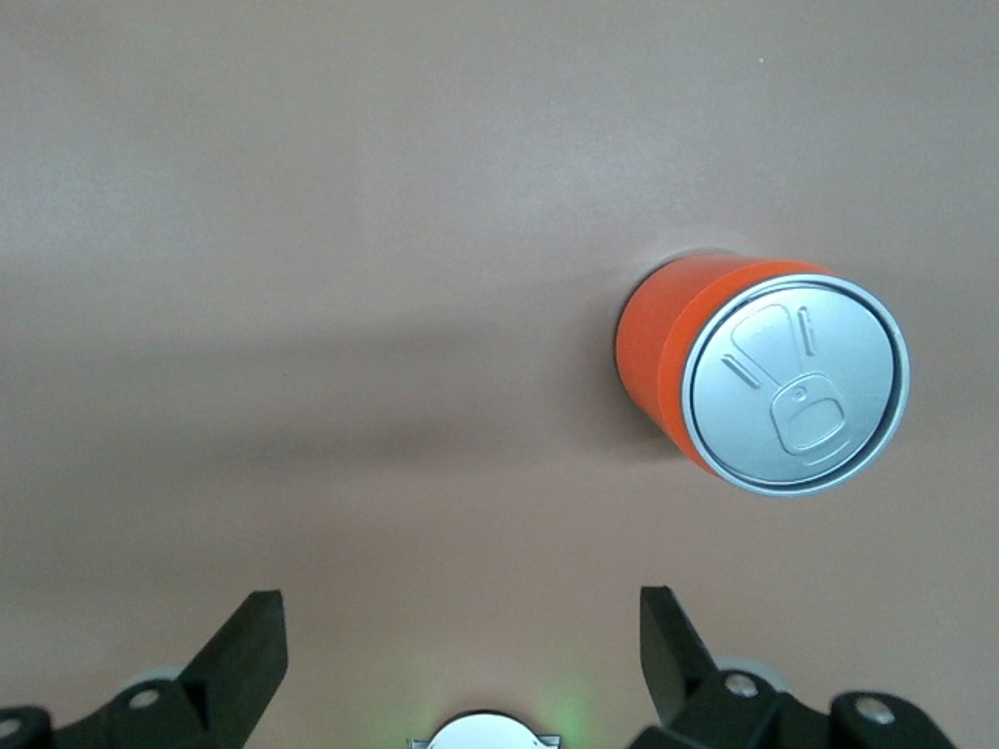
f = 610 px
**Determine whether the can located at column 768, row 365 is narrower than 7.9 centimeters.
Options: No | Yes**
No

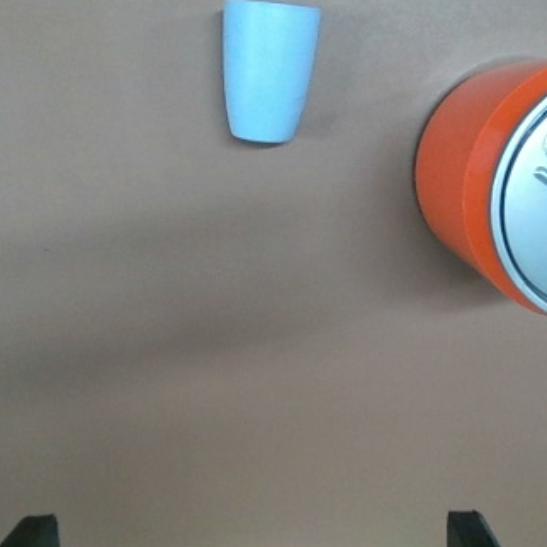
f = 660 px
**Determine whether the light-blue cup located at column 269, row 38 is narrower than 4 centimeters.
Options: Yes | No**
No

